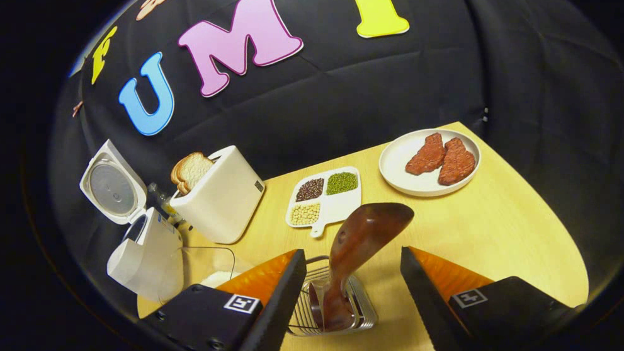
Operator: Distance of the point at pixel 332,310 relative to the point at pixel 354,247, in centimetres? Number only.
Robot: 8.5
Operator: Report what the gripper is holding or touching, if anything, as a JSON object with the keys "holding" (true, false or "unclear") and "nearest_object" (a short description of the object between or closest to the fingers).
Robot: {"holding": "unclear", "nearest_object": "brown spoon-like utensil standing in a metal wire holder"}
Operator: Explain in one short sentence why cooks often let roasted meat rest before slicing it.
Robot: Resting helps the meat keep more of its juices when it is cut.
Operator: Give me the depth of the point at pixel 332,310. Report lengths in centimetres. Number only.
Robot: 12.5
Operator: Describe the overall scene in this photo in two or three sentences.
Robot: A light wood tabletop holds kitchen items, including a white toaster with bread in it, a white appliance with its lid open, a divided white dish of beans or grains, and a white plate with two reddish-brown pieces that look like meat. In the foreground, two dark gripper fingers with orange parts and square markers reach toward a brown utensil standing in a metal wire holder. Large colorful letters hang on a black cloth backdrop behind the table.
